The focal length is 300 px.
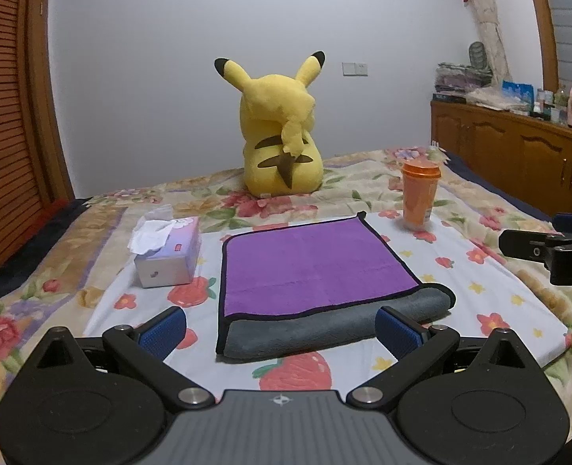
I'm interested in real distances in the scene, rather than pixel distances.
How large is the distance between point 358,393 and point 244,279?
0.401 m

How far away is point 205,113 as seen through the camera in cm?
162.2

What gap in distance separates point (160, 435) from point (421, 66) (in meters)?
2.235

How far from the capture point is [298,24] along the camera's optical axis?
57.70 inches

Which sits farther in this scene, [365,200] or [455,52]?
[455,52]

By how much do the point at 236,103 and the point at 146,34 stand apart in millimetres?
746

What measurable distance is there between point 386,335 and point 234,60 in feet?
5.863

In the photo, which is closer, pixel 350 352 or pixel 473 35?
pixel 350 352

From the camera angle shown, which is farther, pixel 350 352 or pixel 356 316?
pixel 356 316

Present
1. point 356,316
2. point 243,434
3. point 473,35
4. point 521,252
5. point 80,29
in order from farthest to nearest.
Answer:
point 473,35, point 80,29, point 356,316, point 521,252, point 243,434

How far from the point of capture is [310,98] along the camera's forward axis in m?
0.747

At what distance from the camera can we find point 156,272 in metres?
0.438

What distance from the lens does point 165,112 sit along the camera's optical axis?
156.9 centimetres

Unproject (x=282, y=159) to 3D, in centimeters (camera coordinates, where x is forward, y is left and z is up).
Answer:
(76.4, 0.9, 19.2)

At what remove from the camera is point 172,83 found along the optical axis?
1.504 metres

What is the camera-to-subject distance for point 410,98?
176.7cm

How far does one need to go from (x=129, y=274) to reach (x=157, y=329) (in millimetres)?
437

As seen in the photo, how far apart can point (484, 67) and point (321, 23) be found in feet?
3.899

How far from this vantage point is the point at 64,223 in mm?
687

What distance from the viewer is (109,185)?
5.543 feet

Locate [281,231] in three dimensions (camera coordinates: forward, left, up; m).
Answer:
(0.595, 0.009, 0.003)

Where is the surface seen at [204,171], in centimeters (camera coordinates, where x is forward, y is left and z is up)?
(177.2, 51.1, 38.2)

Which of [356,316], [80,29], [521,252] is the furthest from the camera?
[80,29]
